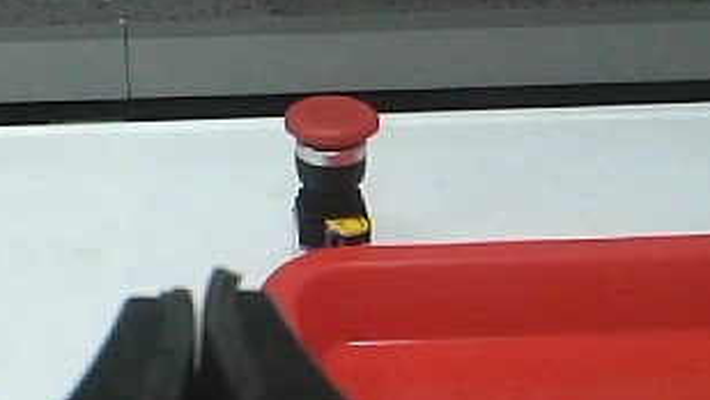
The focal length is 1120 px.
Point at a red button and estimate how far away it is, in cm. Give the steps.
Pixel: (327, 122)
Opposite edges: (286, 122), (377, 122)
Span in the image = 377 - 286 = 91 px
Real span ≈ 3.7 cm
Depth = focal length · real span / span in the image = 1120 · 3.7 / 91 = 45.5 cm
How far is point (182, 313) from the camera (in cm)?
11.4
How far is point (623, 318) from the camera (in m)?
0.432
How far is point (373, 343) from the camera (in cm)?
43.4
